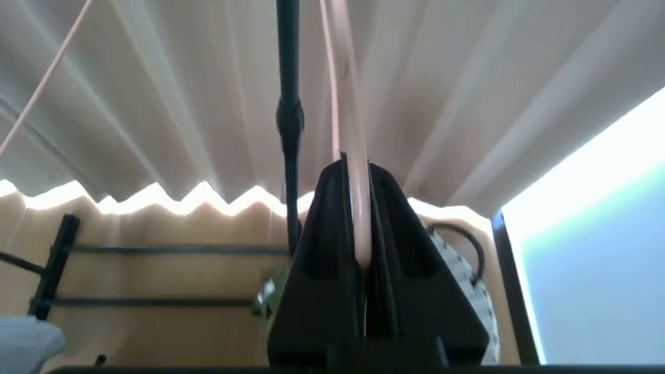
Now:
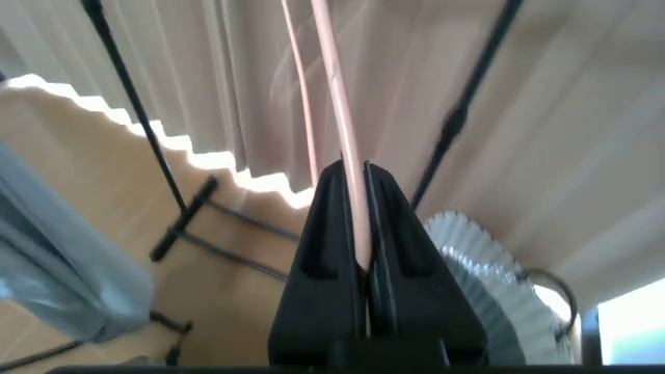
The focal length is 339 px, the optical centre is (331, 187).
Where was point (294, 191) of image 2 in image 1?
[175, 198]
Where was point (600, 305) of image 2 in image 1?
[503, 208]
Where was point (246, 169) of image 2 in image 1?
[106, 195]
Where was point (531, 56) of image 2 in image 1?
out of view
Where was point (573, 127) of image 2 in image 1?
[441, 55]
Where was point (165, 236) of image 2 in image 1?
[33, 309]
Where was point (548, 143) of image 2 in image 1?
[421, 77]
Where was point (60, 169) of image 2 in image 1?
out of view
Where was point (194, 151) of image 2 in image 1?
[28, 194]
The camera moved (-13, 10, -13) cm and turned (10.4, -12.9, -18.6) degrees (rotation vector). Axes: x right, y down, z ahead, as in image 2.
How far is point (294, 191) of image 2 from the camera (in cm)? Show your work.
Same point in image 1: (175, 198)
Lens distortion: small
Corrected for the turn = (175, 198) rotated by (-10.4, 12.9, 18.6) degrees = (253, 221)
Parallax in x = 253 − 294 = -41 px
Pixels from centre = 253 − 331 = -78 px
Depth = (focal length × move right − pixels from centre × move ahead) / parallax = (339 × (-13) − (-78) × (-13)) / (-41) = (-4407 − 1014) / (-41) = -5421 / (-41) = 132.2 cm
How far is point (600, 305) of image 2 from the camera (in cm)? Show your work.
Same point in image 1: (503, 208)
Lens distortion: small
Corrected for the turn = (503, 208) rotated by (-10.4, 12.9, 18.6) degrees = (593, 359)
Parallax in y = 359 − 305 = 54 px
Pixels from centre = 359 − 187 = 172 px
Depth = (focal length × move down − pixels from centre × move ahead) / parallax = (339 × 10 − 172 × (-13)) / 54 = (3390 − (-2236)) / 54 = 5626 / 54 = 104.2 cm
